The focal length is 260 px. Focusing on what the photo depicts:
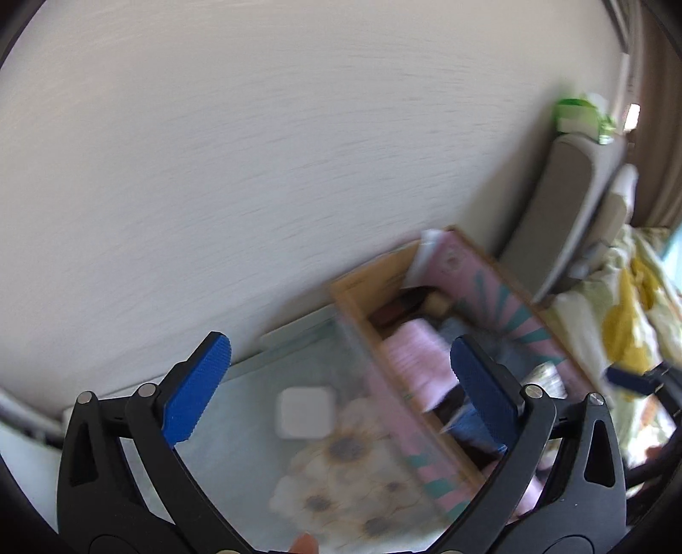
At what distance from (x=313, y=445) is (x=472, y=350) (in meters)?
0.17

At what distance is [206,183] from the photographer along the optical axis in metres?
0.12

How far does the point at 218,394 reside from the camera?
21.5cm

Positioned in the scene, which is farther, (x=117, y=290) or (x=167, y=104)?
(x=117, y=290)

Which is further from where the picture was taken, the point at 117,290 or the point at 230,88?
the point at 117,290

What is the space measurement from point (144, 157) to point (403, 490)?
29.2 centimetres

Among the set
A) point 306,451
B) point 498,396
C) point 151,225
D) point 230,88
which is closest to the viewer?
point 498,396

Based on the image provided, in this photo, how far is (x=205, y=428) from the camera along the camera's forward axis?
191 millimetres

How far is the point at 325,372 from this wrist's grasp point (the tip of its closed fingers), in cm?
11.8

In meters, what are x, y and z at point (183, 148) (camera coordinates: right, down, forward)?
(-0.080, -0.063, 0.106)

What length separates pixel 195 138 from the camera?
10.4 centimetres

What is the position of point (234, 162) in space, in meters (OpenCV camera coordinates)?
(-0.056, -0.057, 0.121)

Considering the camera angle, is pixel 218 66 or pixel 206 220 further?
pixel 206 220

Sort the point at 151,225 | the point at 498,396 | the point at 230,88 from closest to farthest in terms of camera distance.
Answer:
the point at 498,396 → the point at 230,88 → the point at 151,225

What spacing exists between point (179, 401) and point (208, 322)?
0.16 metres

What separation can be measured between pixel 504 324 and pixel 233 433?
296mm

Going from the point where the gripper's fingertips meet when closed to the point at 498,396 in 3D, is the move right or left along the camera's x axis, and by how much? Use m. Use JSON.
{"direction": "right", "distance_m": 0.050}

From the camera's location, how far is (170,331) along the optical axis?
0.673 feet

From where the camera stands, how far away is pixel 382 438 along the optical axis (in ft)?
0.62

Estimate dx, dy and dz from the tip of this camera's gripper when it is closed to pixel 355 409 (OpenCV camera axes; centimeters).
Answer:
(1.3, 8.6, 7.7)

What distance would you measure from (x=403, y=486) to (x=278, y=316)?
189mm

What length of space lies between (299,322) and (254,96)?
0.630 ft

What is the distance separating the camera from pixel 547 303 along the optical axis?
1.238ft

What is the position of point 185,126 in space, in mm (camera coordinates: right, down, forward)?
(-77, -71, 98)

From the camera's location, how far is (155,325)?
0.19m

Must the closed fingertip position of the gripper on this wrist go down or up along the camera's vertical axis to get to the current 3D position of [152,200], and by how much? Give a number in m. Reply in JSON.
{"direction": "up", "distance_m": 0.076}

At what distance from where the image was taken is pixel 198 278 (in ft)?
0.56
